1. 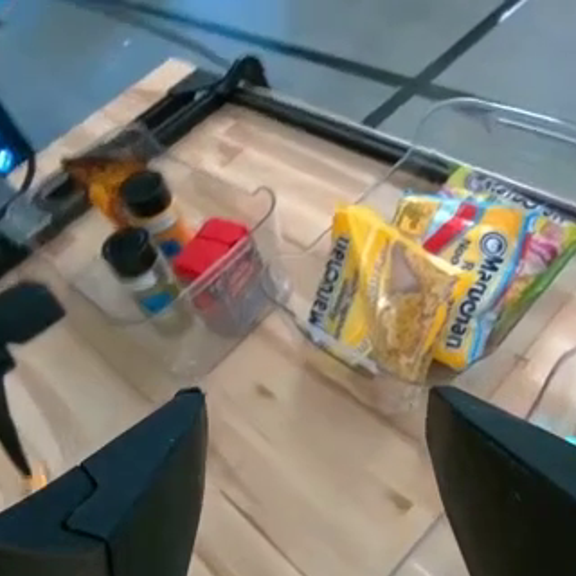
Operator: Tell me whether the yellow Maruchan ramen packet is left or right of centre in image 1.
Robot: right
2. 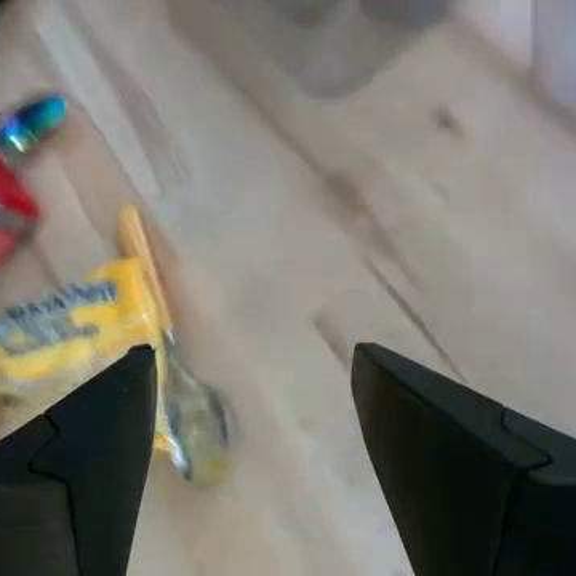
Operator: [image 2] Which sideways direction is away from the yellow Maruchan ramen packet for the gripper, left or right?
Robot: right
